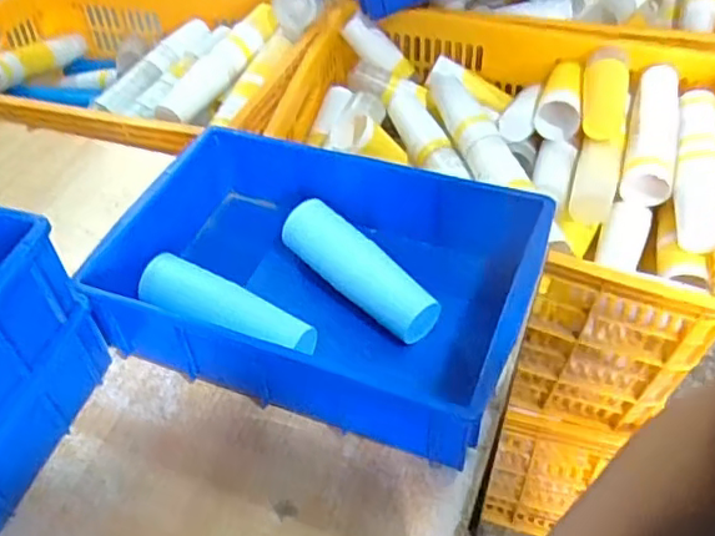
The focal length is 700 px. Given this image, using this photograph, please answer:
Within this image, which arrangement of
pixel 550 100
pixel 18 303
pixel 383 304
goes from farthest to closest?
pixel 550 100, pixel 383 304, pixel 18 303

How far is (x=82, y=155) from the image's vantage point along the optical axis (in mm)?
925

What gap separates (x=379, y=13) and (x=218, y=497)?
85.5 centimetres

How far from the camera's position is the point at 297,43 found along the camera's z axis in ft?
3.540

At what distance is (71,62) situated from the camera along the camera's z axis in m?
1.330

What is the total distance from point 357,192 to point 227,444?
0.313 m

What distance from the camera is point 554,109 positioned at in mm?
1027

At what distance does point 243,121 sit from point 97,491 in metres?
0.610

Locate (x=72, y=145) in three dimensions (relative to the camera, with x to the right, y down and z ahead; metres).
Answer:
(-0.389, -0.168, 0.938)

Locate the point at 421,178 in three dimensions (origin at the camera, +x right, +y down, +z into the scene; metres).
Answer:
(0.067, -0.094, 0.742)

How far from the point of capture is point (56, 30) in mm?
1328

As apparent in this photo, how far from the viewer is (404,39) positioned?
1.161 meters

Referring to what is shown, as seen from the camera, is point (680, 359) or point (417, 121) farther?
point (417, 121)

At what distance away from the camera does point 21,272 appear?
0.543m

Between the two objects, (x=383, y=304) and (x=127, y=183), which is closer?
(x=383, y=304)

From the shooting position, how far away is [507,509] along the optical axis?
1284 millimetres

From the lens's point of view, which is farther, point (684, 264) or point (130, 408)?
point (684, 264)

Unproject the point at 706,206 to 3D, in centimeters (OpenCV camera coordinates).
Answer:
(43.7, -7.7, 90.1)

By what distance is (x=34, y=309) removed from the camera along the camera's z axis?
0.567m

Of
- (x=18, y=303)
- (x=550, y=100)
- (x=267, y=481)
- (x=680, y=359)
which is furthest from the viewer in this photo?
(x=550, y=100)

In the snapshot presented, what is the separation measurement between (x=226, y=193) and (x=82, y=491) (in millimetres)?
363

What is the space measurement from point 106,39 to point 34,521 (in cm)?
102.3

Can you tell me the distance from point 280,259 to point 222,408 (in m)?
0.198
